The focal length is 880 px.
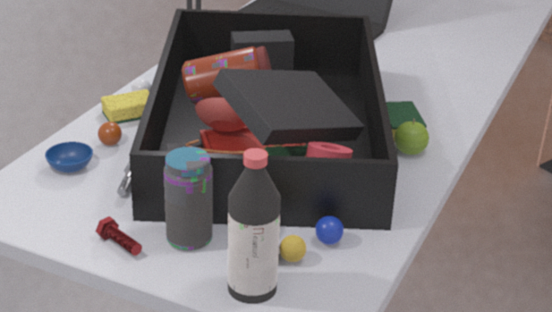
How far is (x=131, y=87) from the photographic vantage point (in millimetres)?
1709

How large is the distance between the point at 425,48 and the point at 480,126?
0.370 meters

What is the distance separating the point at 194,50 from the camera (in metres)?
1.848

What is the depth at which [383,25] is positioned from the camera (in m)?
2.045

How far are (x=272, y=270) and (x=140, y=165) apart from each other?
0.271m

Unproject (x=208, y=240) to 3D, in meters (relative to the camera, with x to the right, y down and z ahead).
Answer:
(-0.101, 0.125, 1.299)

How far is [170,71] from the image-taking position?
1655mm

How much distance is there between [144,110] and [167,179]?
21.5cm

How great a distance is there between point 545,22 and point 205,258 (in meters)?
1.287

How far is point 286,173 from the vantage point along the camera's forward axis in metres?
1.309

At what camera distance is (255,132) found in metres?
1.342

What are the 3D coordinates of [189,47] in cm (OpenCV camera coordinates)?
(-18.3, -22.8, 184.5)

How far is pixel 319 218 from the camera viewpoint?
134.9 centimetres

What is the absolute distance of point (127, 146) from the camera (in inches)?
61.28

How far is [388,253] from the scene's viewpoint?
51.47 inches

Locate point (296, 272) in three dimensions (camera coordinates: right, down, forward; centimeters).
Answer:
(3.0, 16.7, 126.1)
